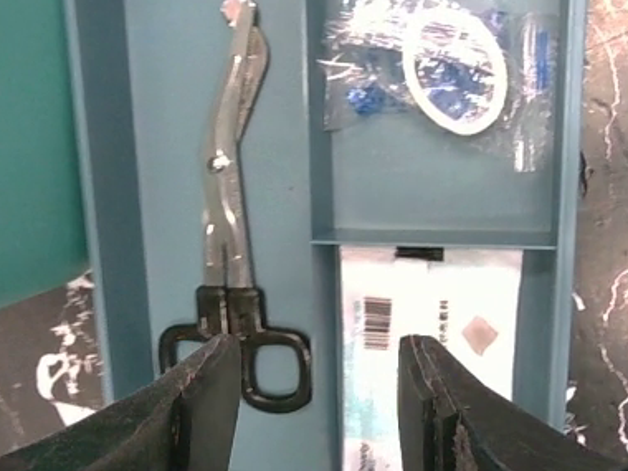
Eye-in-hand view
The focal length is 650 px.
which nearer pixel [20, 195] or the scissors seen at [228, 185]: pixel [20, 195]
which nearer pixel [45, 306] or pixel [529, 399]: pixel [529, 399]
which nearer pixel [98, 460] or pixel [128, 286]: pixel [98, 460]
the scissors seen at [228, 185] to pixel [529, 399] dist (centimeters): 12.5
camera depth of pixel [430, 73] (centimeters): 19.1
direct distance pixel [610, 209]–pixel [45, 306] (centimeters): 21.6
